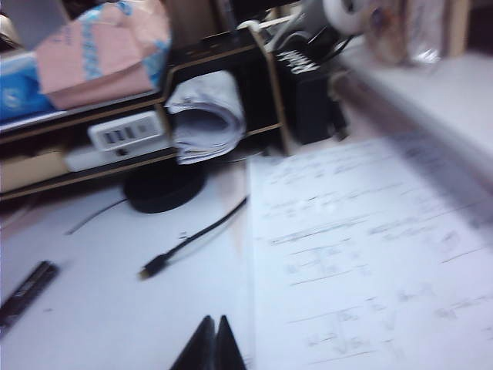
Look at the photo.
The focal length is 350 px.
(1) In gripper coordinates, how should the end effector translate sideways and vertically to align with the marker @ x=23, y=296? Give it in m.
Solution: It's 0.194 meters left and 0.164 meters down in the gripper's frame.
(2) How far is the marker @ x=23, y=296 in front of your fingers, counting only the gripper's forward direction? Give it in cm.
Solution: Something like 14.5 centimeters.
